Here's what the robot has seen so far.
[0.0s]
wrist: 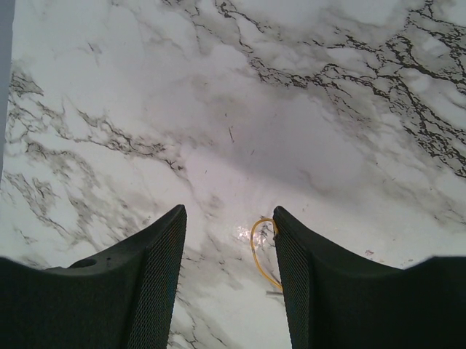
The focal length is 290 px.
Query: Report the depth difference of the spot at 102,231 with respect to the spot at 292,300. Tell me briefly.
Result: Roughly 129 mm.
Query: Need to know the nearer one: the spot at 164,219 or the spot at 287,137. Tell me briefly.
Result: Pretty sure it's the spot at 164,219.
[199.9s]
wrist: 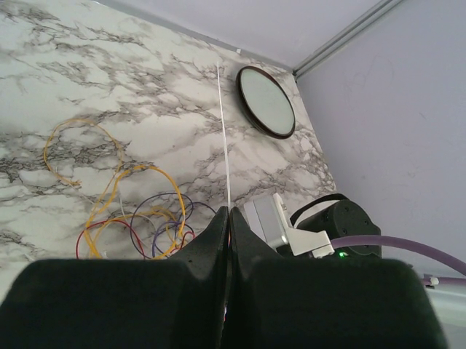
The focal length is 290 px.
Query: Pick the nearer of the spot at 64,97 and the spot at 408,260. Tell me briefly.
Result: The spot at 64,97 is closer to the camera.
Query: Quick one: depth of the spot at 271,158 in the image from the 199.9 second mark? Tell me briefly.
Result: It's 677 mm away.
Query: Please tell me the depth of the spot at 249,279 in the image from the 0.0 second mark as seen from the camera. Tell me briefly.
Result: Depth: 191 mm.
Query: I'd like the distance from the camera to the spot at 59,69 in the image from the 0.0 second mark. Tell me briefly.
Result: 217 mm.
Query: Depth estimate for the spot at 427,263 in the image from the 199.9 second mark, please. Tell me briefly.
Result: The depth is 735 mm.
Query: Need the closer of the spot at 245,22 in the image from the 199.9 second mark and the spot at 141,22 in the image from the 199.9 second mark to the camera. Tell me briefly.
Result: The spot at 141,22 in the image from the 199.9 second mark, I think.
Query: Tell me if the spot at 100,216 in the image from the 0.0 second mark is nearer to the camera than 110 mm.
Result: No
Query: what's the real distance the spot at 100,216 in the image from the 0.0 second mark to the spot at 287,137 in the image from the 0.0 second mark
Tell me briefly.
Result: About 166 mm.
